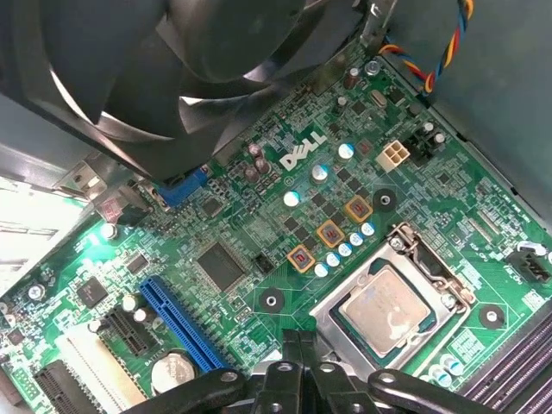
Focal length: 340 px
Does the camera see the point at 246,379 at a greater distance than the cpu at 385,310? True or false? False
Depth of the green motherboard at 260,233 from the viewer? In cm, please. 16.4 centimeters
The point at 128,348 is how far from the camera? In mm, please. 148 millimeters
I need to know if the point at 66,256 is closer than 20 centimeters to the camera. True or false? True
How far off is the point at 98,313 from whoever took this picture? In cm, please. 16.0 centimeters
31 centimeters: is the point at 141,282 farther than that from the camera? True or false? False
